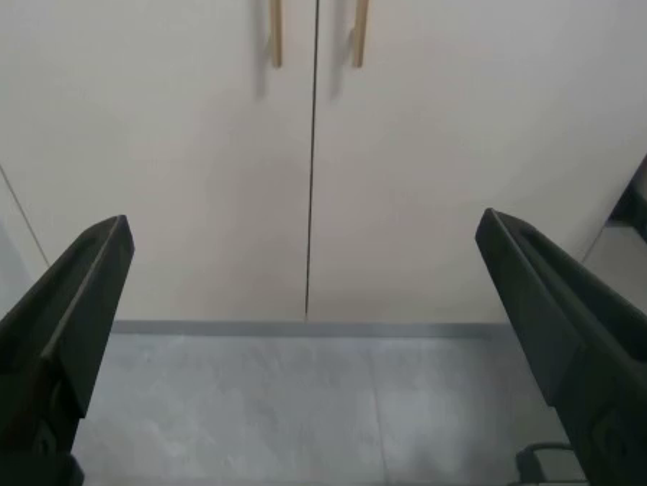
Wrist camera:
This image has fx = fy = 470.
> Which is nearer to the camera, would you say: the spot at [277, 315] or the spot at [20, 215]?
The spot at [20, 215].
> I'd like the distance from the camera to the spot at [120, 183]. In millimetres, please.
569 millimeters.
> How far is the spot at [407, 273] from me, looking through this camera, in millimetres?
713 millimeters.
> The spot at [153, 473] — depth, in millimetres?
676 millimeters.
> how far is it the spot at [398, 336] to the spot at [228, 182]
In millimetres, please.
475 millimeters.
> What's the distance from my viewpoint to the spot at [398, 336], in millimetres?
888 millimeters.
